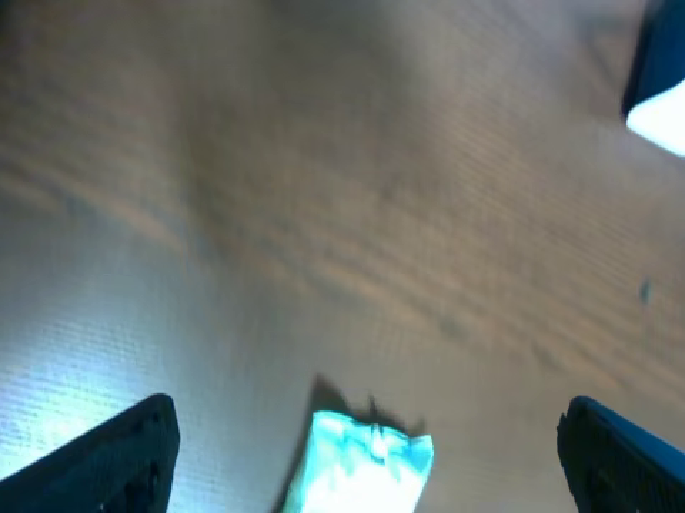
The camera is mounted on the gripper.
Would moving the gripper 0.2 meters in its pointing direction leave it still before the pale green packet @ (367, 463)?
no
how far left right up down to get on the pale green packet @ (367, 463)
right: 0.002 meters / down: 0.147 meters
